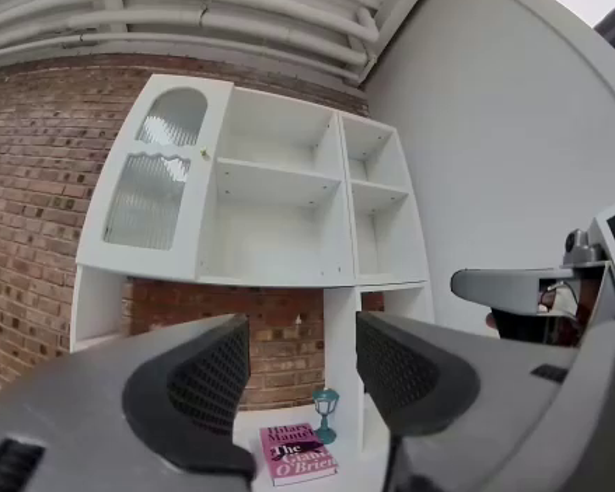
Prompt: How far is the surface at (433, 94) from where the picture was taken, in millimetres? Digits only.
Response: 773

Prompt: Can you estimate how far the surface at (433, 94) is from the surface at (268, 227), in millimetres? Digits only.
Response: 1009

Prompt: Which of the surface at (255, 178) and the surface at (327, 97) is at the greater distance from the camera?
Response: surface at (327, 97)

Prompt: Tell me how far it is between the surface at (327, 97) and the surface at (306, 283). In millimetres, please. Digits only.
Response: 1250

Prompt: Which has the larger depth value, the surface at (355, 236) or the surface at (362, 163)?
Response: surface at (362, 163)

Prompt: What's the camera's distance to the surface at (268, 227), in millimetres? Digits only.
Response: 779

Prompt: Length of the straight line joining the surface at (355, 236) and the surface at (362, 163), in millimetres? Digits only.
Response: 575

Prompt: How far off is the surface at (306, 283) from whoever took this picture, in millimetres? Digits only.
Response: 536

